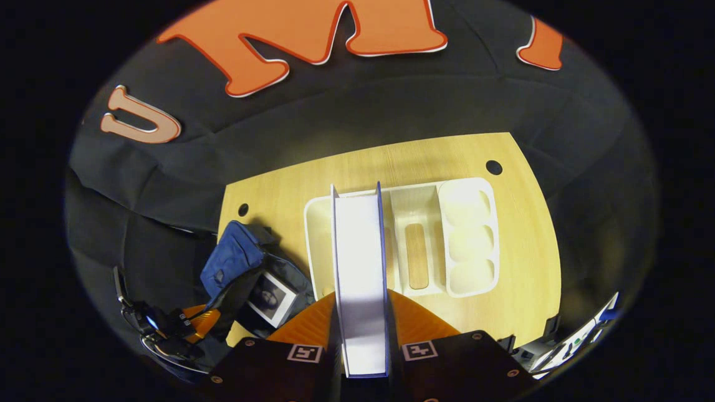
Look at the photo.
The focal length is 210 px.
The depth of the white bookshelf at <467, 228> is 29 cm.
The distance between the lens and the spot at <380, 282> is 12 cm.
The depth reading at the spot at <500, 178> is 45 cm.
